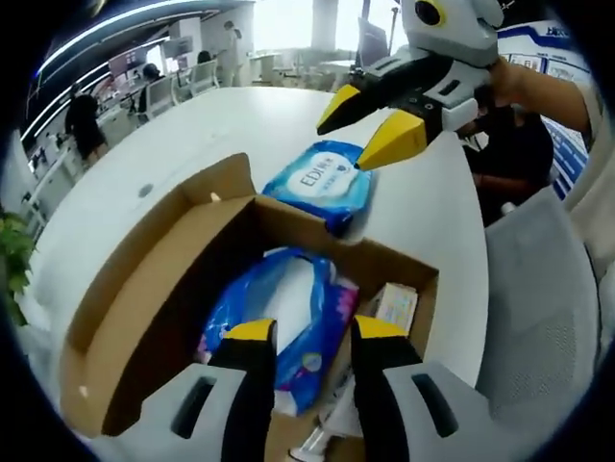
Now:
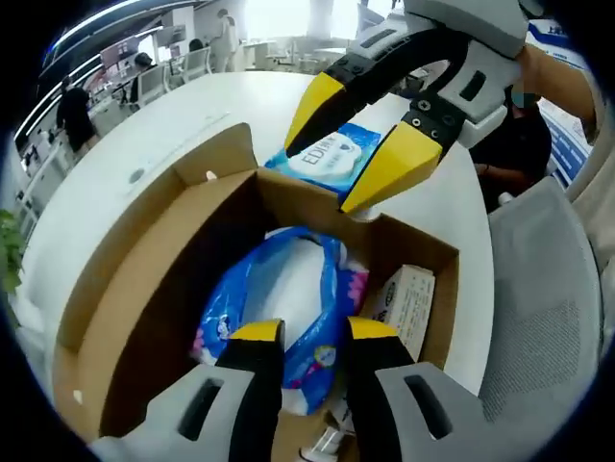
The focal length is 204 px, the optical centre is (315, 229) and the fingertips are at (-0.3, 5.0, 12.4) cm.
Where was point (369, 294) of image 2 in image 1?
[357, 308]
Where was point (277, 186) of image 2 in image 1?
[273, 211]
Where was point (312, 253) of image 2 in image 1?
[304, 271]
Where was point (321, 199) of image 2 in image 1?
[312, 225]
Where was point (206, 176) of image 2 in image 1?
[210, 197]
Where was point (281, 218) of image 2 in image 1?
[277, 239]
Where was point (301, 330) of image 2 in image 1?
[292, 337]
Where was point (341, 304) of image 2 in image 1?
[328, 317]
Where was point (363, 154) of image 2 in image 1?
[358, 174]
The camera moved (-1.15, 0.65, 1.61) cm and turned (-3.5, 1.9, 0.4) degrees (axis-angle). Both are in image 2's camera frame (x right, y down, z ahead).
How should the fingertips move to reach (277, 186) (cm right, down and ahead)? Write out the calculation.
Same point in image 1: (273, 211)
Lens distortion: small
Corrected for the turn = (273, 211) rotated by (3.5, -1.9, -0.4) degrees = (265, 198)
Parallax in x = 265 − 277 = -12 px
Pixels from centre = 265 − 315 = -50 px
Depth = (focal length × move right − pixels from centre × move ahead) / parallax = (204 × (-1.15) − (-50) × 1.61) / (-12) = (-234.6 − (-80.5)) / (-12) = -154.1 / (-12) = 12.8 cm
Right of the camera = (x − centre x) × depth / focal length = (277 − 315) × 12.8 / 204 = -2.4 cm
Down from the camera = (y − centre y) × depth / focal length = (186 − 229) × 12.8 / 204 = -2.7 cm
Offset = (right, down, depth) − fingertips = (-2.4, -2.7, 12.8) − (-0.3, 5.0, 12.4) = (-2.1, -7.7, 0.4) cm
Between the fingers? no
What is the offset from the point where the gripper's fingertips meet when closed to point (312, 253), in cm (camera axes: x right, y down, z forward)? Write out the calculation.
Same point in image 1: (304, 271)
Lens distortion: small
Corrected for the turn = (304, 271) rotated by (3.5, -1.9, -0.4) degrees = (298, 258)
Parallax in x = 298 − 312 = -14 px
Pixels from centre = 298 − 315 = -17 px
Depth = (focal length × move right − pixels from centre × move ahead) / parallax = (204 × (-1.15) − (-17) × 1.61) / (-14) = (-234.6 − (-27.37)) / (-14) = -207.23 / (-14) = 14.8 cm
Right of the camera = (x − centre x) × depth / focal length = (312 − 315) × 14.8 / 204 = -0.2 cm
Down from the camera = (y − centre y) × depth / focal length = (253 − 229) × 14.8 / 204 = 1.7 cm
Offset = (right, down, depth) − fingertips = (-0.2, 1.7, 14.8) − (-0.3, 5.0, 12.4) = (0.1, -3.3, 2.4) cm
Between the fingers? no
